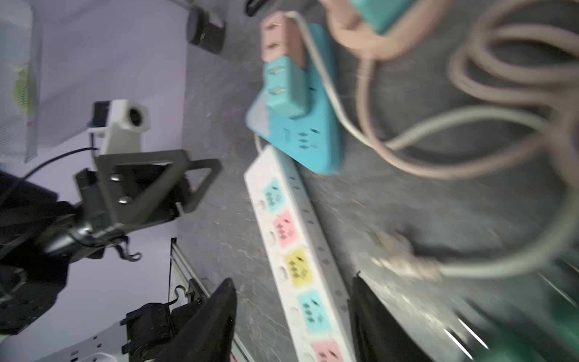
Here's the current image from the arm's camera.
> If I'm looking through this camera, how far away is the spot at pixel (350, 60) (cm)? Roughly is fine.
About 21 cm from the camera.
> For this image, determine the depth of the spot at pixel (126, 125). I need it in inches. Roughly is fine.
Roughly 9 in.
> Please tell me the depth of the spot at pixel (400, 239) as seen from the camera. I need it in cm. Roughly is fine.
17 cm or so.
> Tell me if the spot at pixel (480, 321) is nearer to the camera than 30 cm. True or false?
True
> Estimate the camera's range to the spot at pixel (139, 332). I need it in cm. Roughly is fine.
Maybe 38 cm.
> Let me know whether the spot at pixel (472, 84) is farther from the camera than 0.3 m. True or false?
False
